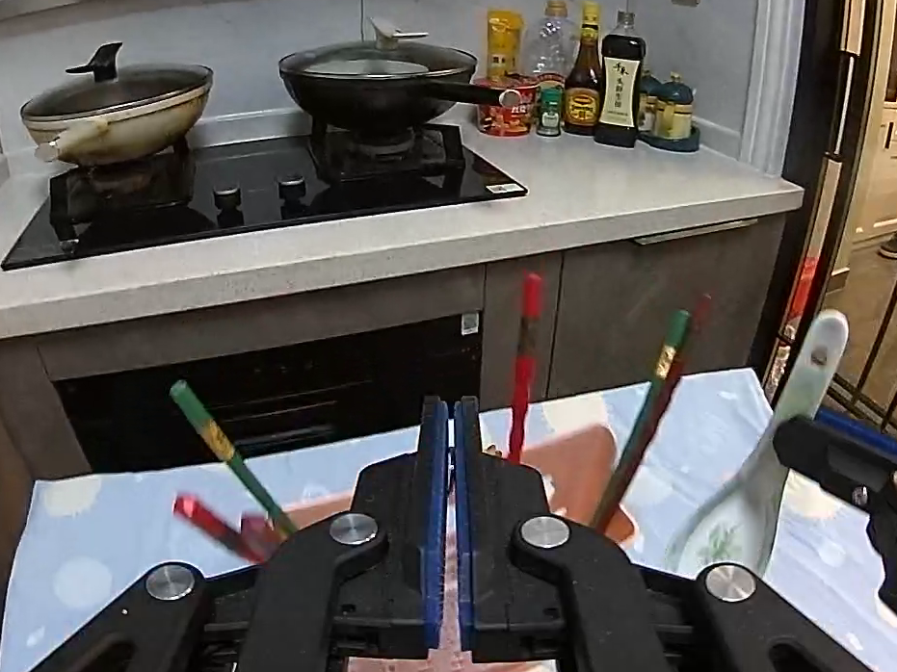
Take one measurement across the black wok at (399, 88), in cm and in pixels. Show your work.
Real size ≈ 14.2 cm
Edge pixels: (398, 42), (400, 132)
Size in pixels = √((400 - 398)² + (132 - 42)²) = 90 px
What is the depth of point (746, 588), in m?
0.063
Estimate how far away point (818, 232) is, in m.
1.008
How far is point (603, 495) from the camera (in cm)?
31.6
